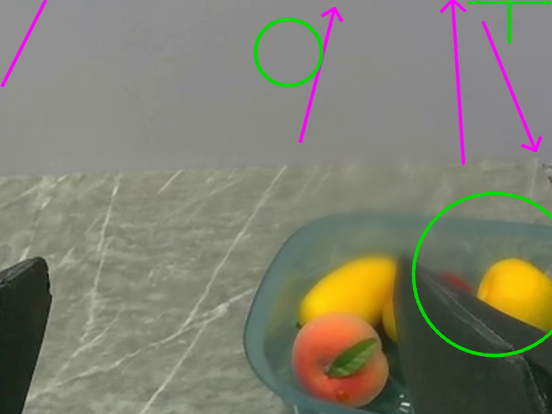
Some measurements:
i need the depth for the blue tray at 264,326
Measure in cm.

Roughly 48.4 centimeters from the viewpoint.

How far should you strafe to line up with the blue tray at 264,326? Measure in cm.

For the blue tray at 264,326: 2.4 centimeters right.

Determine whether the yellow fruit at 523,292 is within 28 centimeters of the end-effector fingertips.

No

